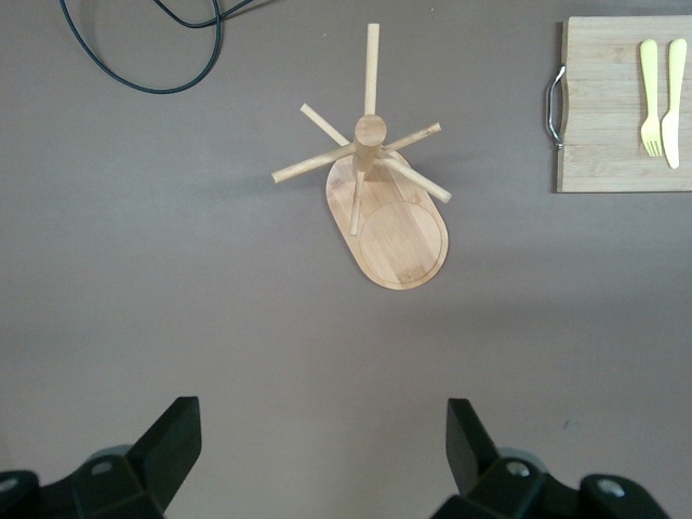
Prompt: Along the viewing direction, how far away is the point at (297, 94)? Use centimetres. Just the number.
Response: 59.6

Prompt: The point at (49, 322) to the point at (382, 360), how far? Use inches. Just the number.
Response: 19.9

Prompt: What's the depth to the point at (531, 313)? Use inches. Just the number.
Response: 24.9

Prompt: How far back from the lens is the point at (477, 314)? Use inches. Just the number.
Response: 24.8

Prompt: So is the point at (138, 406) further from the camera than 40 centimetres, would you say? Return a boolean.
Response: true

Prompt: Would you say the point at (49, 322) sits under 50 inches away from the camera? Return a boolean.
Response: true

